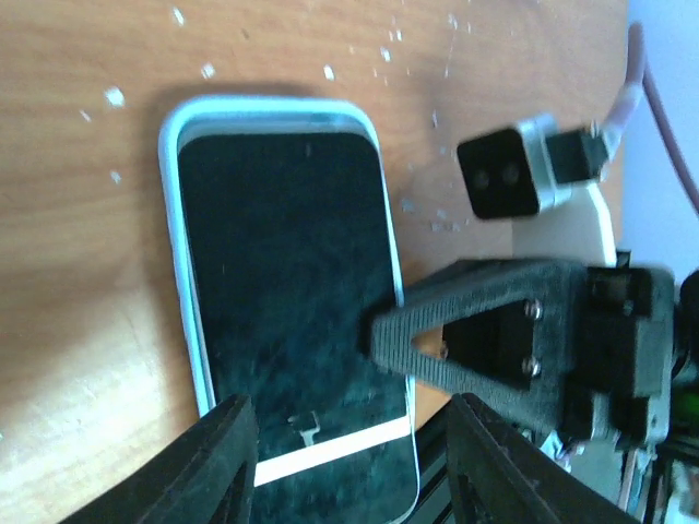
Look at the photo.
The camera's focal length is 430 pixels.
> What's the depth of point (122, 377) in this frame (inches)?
4.8
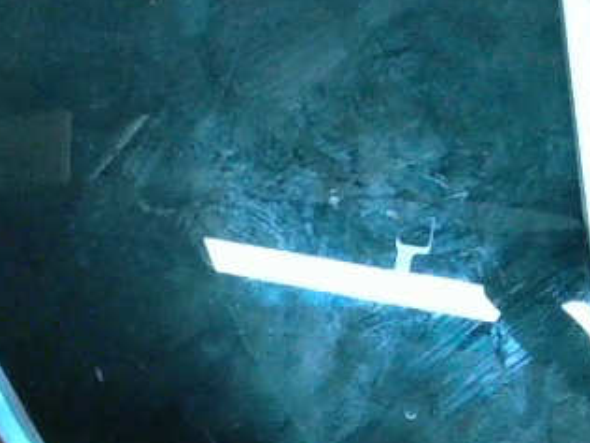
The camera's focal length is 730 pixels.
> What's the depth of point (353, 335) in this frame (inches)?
3.5
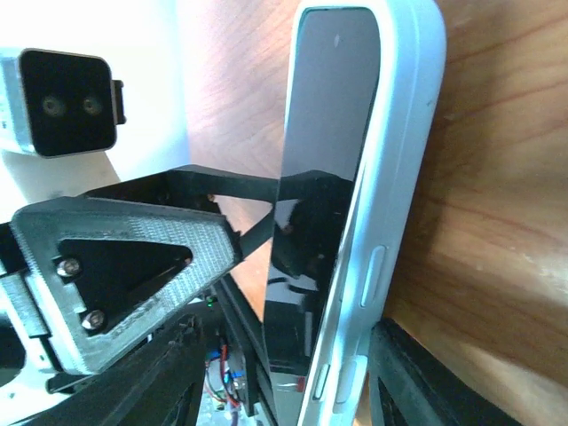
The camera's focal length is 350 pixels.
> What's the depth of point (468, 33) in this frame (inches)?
2.8
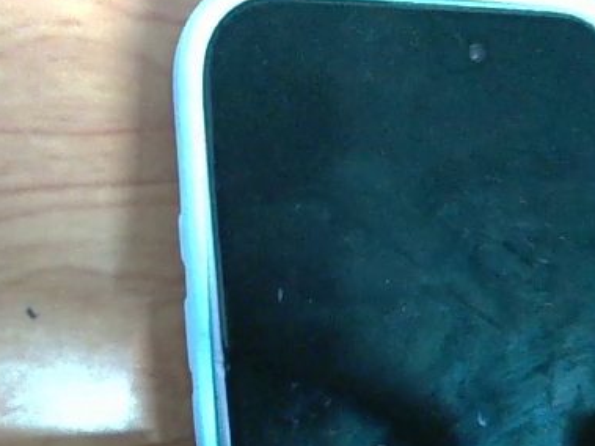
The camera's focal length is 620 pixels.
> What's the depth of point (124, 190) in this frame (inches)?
3.4
